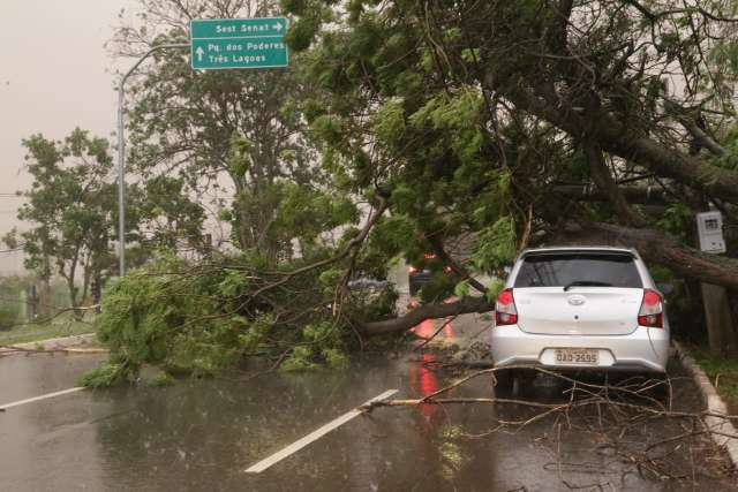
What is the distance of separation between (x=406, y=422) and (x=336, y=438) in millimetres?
926

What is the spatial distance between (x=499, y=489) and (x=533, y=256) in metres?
3.85

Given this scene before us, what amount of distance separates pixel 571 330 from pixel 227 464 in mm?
3723

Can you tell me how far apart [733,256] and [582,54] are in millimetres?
4277

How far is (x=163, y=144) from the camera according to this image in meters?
26.3

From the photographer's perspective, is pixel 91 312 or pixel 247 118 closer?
pixel 91 312

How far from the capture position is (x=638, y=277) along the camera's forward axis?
8.69 meters

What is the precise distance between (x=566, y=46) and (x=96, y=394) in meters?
7.70

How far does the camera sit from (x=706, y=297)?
11.6m

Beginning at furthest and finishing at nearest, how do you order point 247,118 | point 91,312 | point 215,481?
point 247,118
point 91,312
point 215,481

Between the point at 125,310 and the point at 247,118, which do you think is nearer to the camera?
the point at 125,310

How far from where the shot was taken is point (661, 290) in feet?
30.8

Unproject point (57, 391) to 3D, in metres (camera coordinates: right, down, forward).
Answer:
(-4.13, 1.92, 11.05)

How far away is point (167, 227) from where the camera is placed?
46.0 ft

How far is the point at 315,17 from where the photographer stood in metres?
11.9

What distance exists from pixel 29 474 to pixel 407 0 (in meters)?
7.06

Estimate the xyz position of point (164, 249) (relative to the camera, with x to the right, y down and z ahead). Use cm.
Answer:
(-287, 5, 1170)

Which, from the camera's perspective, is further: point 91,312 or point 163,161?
point 163,161

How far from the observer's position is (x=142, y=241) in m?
16.2

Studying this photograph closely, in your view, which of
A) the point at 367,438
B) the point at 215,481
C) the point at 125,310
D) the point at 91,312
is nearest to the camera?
the point at 215,481

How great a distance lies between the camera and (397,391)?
33.1 ft

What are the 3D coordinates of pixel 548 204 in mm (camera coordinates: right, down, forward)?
(2501, -579, 11648)

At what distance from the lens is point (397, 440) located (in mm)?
7262
